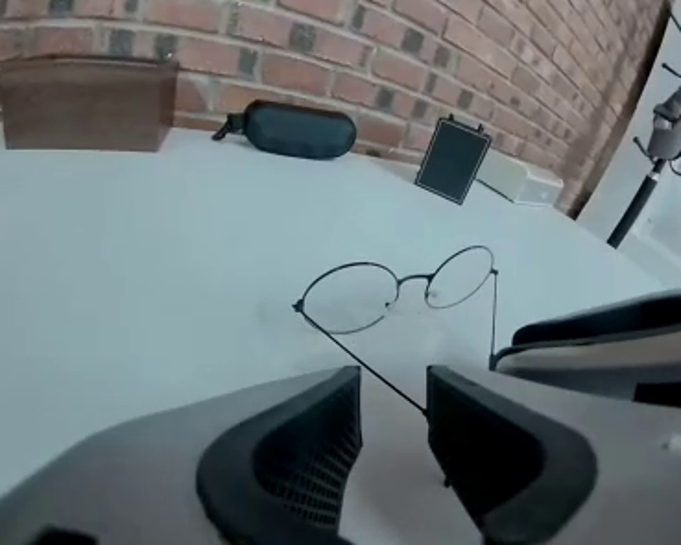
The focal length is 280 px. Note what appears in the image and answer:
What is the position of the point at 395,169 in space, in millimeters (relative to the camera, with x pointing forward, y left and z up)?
(476, -98, 189)

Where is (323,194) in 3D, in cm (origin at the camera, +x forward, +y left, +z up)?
(31.0, 2.0, 8.7)

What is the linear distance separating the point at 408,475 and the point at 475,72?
2.187 ft

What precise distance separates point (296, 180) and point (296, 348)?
225 millimetres

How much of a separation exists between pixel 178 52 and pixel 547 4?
786 mm

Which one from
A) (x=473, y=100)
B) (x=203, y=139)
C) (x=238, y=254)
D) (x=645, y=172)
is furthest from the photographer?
(x=645, y=172)

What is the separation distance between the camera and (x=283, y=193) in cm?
28.8

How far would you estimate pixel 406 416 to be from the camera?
136 millimetres

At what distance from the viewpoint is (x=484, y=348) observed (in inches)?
7.19

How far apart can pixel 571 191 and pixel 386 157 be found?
3.347 feet

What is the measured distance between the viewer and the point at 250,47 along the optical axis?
327mm

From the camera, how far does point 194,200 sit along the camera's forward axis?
9.32 inches

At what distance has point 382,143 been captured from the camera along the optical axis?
50.8 cm

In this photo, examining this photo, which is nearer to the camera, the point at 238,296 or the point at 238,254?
the point at 238,296

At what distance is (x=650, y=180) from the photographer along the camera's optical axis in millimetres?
533

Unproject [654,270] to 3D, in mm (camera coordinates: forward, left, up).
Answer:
(720, -1276, -46)

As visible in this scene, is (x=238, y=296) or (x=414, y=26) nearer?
(x=238, y=296)

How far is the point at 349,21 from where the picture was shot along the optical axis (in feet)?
1.100

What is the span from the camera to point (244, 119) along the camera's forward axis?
32.8 centimetres

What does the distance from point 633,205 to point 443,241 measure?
928 millimetres

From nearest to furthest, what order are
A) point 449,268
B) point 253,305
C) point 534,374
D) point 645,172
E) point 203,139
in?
1. point 534,374
2. point 253,305
3. point 449,268
4. point 203,139
5. point 645,172

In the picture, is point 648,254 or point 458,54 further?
point 648,254

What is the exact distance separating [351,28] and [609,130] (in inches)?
49.61
